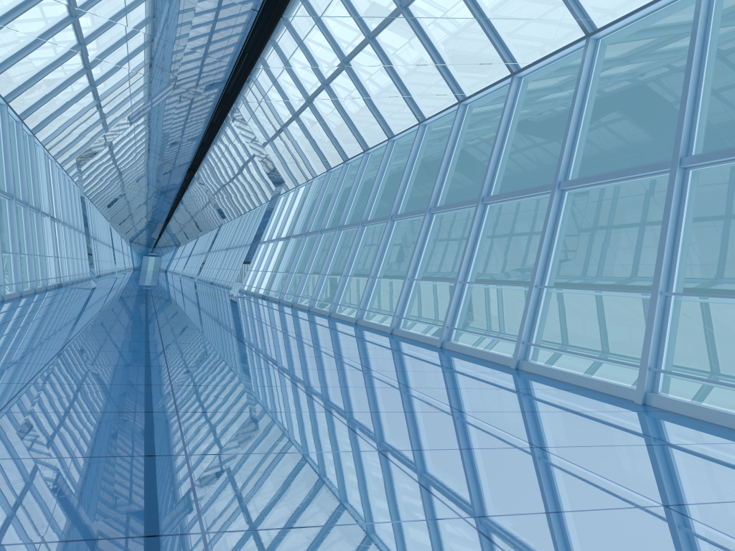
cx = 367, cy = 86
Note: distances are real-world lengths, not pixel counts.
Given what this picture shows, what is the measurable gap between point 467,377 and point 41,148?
1872cm

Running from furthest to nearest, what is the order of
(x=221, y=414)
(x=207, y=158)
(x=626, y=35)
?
(x=626, y=35), (x=207, y=158), (x=221, y=414)

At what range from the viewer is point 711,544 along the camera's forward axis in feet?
7.62

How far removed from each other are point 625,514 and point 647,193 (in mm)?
48782

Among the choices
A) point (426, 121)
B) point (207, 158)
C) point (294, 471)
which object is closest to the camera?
point (294, 471)

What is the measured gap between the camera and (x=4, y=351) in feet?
19.0

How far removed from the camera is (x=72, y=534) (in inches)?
80.4

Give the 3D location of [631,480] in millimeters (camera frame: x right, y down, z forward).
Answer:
(1335, 1990, 3068)

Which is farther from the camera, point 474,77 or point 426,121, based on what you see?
point 426,121

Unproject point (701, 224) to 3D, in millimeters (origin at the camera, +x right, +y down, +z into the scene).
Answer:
(25989, 10738, 47268)

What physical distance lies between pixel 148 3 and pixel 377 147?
421 inches

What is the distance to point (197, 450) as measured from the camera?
3081 millimetres

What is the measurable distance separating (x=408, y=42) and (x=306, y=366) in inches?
162

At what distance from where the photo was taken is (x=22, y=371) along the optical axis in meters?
4.85

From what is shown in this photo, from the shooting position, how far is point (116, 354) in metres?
6.15

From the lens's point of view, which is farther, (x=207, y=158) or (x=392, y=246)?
(x=392, y=246)

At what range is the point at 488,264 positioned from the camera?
36.0 m

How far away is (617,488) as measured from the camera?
115 inches

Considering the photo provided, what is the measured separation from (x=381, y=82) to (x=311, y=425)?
6.67 meters

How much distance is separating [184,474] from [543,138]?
43.3 m

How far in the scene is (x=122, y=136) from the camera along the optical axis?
50.2 feet

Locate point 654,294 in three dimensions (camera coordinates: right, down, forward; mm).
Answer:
(2673, 1943, 5666)

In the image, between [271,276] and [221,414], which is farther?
[271,276]
